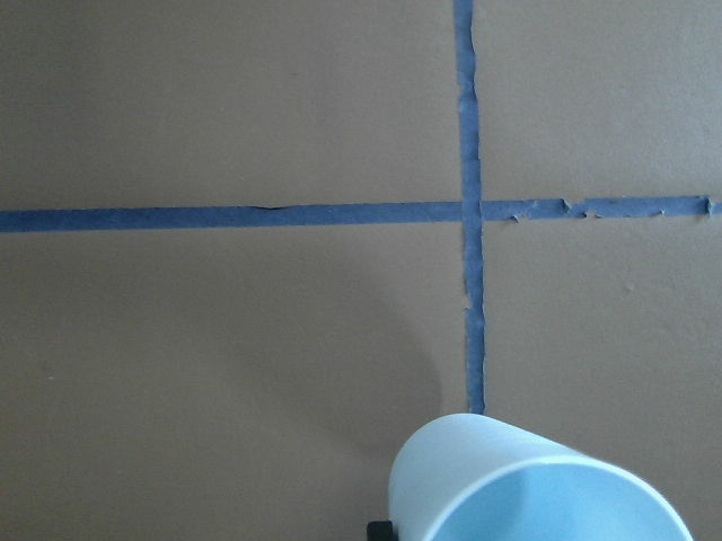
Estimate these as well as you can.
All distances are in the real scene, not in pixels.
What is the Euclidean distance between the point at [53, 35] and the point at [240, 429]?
About 20.2 cm apart.

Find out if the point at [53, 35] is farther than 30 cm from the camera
no

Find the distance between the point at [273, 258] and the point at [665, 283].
I'd say 20.0 cm.

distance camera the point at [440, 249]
Estimated at 25.9 cm.

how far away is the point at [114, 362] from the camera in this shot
It's 24.3 cm away.

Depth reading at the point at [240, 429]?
Its depth is about 24.9 cm.

